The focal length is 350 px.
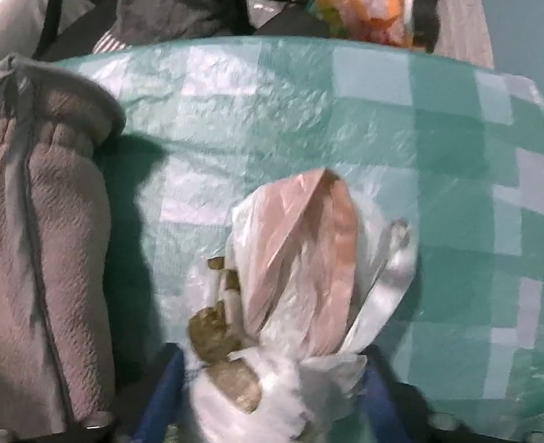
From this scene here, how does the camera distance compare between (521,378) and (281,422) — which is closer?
(281,422)

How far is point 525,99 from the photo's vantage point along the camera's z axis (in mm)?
135

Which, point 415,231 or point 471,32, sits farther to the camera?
point 471,32

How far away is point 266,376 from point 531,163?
0.477 ft

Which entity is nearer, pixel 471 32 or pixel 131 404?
pixel 131 404

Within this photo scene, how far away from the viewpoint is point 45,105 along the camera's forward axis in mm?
110

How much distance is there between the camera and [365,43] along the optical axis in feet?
0.499

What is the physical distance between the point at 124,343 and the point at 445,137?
0.536 feet

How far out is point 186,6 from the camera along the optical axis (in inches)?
15.50

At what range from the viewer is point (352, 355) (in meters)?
0.100

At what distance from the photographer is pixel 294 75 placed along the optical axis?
15.1cm

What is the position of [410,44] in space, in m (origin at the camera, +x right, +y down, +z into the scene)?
(0.266, -0.352, 0.592)

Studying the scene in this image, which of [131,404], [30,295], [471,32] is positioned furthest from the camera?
[471,32]

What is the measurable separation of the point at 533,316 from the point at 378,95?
0.116 meters

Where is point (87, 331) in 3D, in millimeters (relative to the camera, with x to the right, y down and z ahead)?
(-61, 35, 101)

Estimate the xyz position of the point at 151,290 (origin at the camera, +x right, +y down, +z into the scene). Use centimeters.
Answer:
(-5.0, 2.8, 13.8)

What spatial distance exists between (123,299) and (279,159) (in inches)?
3.46

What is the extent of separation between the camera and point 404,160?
137 millimetres

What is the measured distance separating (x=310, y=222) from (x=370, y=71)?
0.088 meters

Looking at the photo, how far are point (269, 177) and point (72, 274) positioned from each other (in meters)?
0.084

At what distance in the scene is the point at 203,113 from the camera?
0.153 meters

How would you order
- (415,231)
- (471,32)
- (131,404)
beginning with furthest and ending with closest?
(471,32) > (415,231) > (131,404)

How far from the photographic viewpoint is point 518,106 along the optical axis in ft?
0.443
